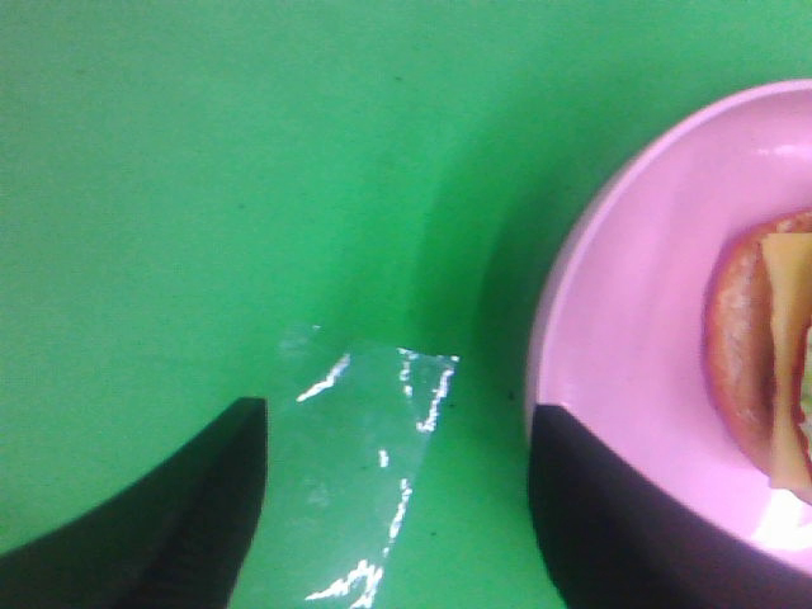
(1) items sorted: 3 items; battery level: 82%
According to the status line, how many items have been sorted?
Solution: 3 items
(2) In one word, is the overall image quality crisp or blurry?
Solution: Blurry
(3) The pink plate seen at <621, 343> sideways from the fingers: how far? No need to be exact.
Solution: Right 7 centimeters.
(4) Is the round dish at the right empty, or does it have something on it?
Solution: It has something on it
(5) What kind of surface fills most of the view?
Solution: It is a smooth, slightly shiny green surface.
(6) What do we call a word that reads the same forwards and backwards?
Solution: A palindrome
